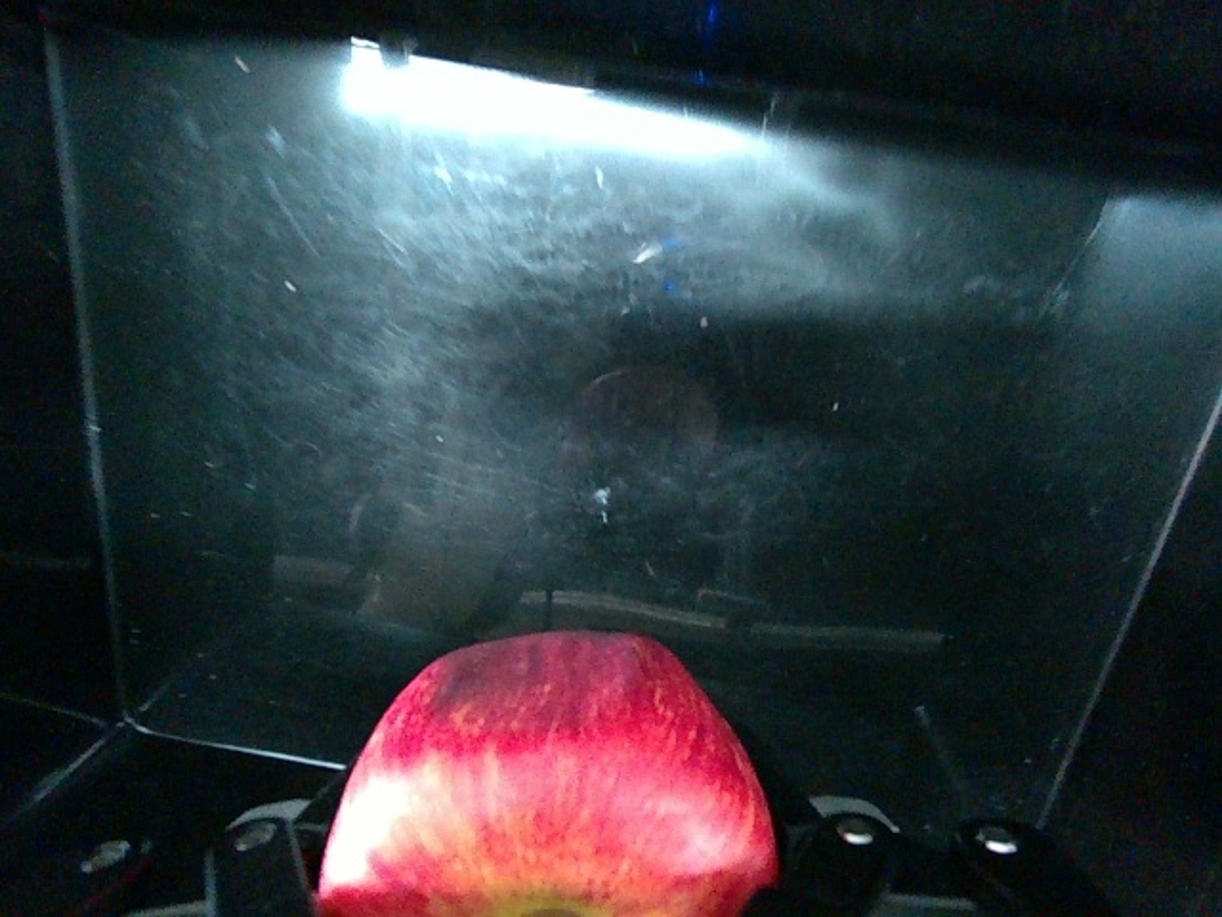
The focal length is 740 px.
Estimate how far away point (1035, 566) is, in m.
0.201
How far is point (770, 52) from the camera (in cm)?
16.1
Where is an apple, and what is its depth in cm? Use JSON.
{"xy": [548, 774], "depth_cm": 9.3}
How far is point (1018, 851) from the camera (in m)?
0.101
